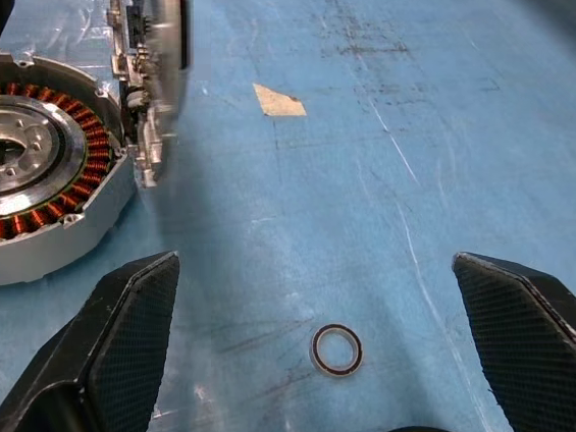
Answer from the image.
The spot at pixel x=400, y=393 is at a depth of 15 centimetres.
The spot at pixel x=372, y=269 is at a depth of 18 centimetres.
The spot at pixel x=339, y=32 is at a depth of 29 centimetres.
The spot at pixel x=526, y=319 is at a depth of 8 centimetres.
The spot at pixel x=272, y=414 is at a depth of 13 centimetres.
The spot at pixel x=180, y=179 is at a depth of 18 centimetres.
